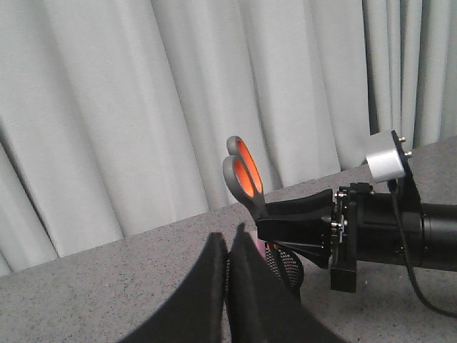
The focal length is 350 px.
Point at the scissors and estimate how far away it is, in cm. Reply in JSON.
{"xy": [241, 175], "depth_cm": 32.1}
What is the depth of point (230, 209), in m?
0.650
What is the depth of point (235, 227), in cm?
59.7
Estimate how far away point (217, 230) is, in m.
0.598
